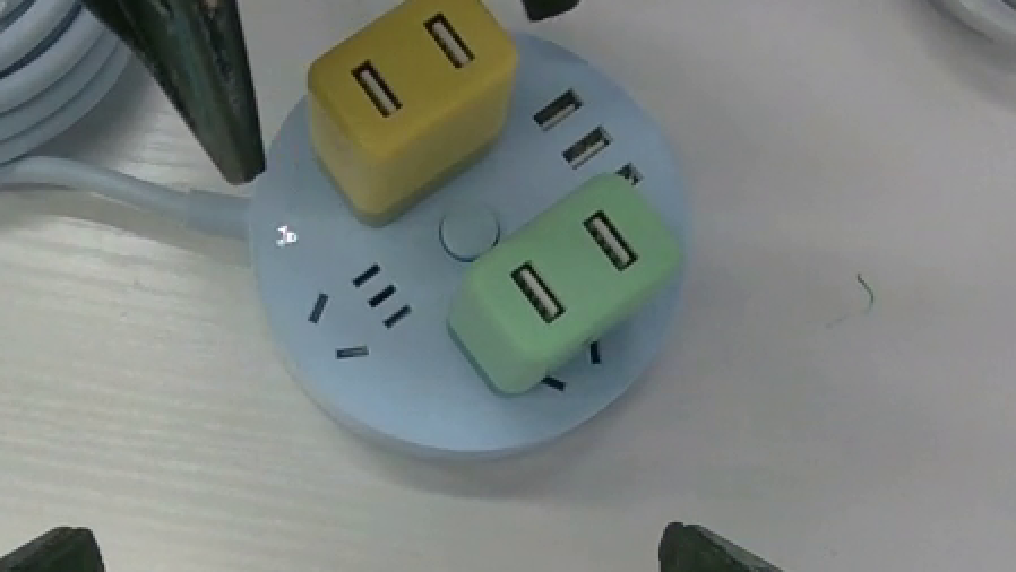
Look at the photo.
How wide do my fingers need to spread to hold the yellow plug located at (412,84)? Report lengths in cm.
about 4.7 cm
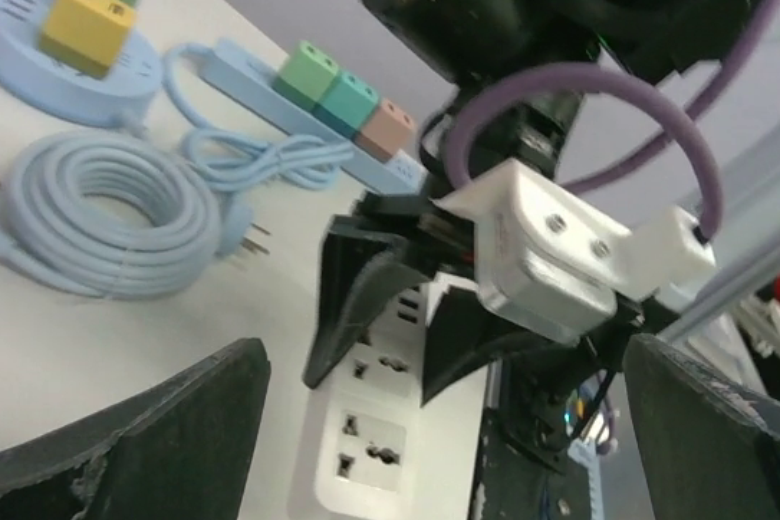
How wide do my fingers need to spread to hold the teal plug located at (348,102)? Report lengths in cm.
about 4.0 cm
